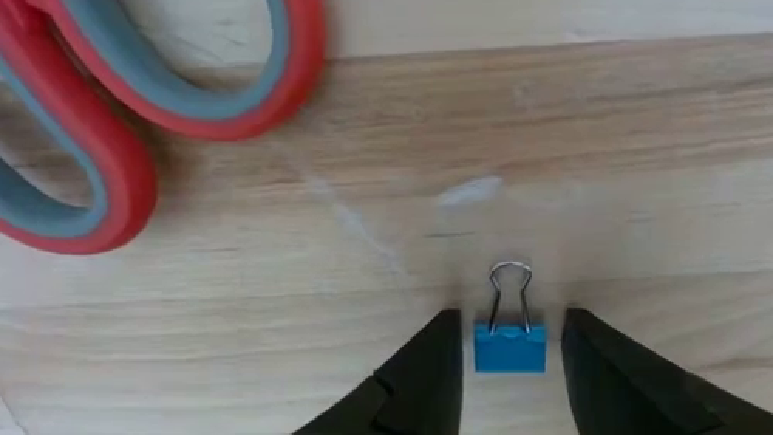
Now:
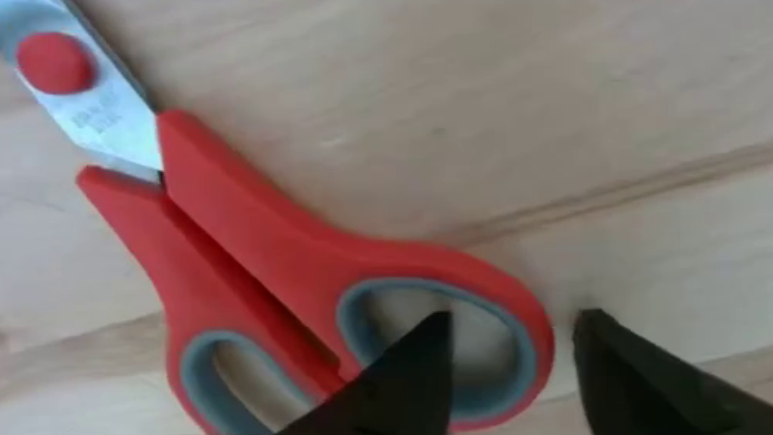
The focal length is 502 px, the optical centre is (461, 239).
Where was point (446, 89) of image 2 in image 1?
out of view
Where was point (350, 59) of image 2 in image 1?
out of view
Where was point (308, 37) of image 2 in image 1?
out of view
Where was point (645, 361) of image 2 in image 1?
on the gripper
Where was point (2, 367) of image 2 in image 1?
out of view
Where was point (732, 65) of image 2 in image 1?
out of view
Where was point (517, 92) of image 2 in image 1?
out of view
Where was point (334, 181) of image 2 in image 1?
out of view
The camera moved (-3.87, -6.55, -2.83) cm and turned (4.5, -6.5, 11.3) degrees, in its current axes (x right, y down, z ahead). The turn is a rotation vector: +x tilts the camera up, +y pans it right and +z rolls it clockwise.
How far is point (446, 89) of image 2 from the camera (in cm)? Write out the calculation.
In image 1: out of view, so can't triangulate
Depth by eye: about 9.0 cm
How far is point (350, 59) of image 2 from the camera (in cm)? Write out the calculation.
In image 1: out of view, so can't triangulate
Depth by eye: about 8.8 cm
